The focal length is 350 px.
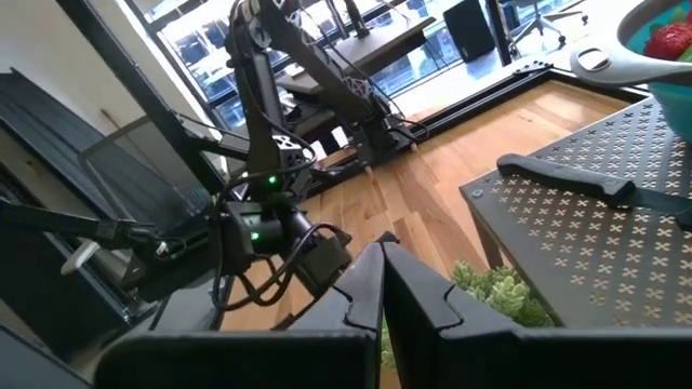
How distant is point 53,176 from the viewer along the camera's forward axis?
7.302 feet

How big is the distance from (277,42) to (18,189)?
2624mm

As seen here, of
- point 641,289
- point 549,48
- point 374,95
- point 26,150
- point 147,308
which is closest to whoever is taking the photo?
point 641,289

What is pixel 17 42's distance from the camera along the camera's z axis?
103.50 inches

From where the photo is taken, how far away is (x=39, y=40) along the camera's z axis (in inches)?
105.59

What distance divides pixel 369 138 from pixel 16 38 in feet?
10.933

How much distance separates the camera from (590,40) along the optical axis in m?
0.248

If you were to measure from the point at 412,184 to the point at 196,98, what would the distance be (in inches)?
135.98

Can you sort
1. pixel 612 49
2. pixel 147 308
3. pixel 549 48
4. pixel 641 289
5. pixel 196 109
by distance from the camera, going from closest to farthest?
1. pixel 641 289
2. pixel 612 49
3. pixel 147 308
4. pixel 549 48
5. pixel 196 109

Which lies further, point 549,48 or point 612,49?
point 549,48

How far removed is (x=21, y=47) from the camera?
8.663 ft

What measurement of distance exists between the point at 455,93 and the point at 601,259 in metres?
0.709

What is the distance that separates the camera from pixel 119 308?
247.7 cm

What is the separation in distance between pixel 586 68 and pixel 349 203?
492mm

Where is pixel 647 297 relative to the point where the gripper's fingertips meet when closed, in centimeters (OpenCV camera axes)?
(13.9, 3.4, 6.8)

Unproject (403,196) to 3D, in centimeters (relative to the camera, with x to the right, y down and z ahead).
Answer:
(8.9, 0.2, 61.6)

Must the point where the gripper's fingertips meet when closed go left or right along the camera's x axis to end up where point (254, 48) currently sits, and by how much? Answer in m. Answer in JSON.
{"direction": "left", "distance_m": 0.136}

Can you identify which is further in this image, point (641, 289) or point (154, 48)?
point (154, 48)

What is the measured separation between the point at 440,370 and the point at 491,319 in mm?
13

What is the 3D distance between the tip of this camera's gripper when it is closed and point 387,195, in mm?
538

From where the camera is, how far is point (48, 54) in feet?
8.973

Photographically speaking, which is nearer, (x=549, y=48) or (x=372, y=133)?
(x=372, y=133)

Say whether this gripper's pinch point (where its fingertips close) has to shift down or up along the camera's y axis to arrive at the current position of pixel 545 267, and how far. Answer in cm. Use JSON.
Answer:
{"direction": "down", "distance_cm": 2.7}

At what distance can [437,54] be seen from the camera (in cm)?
344.2

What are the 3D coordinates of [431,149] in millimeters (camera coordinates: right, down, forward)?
(158, -91, 705)

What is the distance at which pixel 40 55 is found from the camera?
2710 millimetres

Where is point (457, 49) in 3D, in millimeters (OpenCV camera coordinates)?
(980, -1363, 3271)
